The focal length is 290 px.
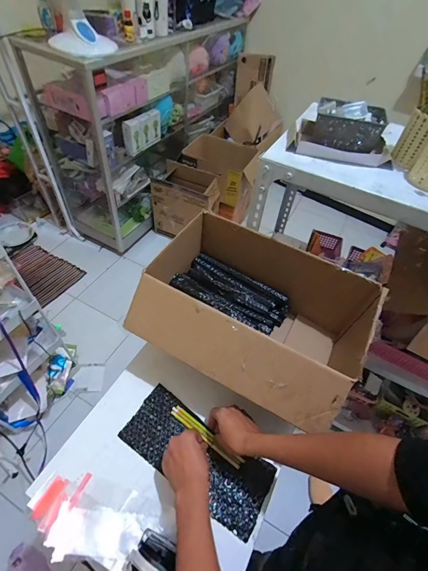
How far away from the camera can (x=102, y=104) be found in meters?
1.195

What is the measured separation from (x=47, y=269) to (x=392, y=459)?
5.986ft

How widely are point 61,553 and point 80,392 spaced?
2.954 ft

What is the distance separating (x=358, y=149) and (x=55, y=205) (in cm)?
176.1

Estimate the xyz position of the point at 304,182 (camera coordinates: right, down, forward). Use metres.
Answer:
(0.185, -0.211, 0.596)

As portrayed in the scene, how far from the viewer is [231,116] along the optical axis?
6.699 ft

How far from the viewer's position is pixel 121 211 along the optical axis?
1.686 meters

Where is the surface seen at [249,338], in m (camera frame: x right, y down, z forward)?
(0.063, 0.094, 0.518)

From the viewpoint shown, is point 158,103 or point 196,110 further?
point 196,110

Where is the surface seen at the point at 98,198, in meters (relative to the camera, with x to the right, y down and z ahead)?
(-0.623, -0.470, 1.565)

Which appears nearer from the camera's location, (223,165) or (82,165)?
(82,165)

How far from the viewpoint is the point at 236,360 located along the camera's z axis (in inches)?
20.83

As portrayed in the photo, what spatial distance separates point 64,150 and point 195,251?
3.547 ft

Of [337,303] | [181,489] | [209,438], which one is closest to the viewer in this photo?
[181,489]

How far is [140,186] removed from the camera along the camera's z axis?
163.4 centimetres

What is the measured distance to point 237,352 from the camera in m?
0.527

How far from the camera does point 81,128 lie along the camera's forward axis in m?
1.262

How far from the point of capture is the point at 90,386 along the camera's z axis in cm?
132.1

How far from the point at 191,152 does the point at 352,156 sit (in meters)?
1.228

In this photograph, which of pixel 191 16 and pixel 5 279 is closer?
pixel 5 279

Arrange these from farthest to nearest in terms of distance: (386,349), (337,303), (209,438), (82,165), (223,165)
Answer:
1. (223,165)
2. (82,165)
3. (386,349)
4. (337,303)
5. (209,438)

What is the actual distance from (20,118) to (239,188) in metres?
1.136

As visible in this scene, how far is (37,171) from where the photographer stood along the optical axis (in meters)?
1.611
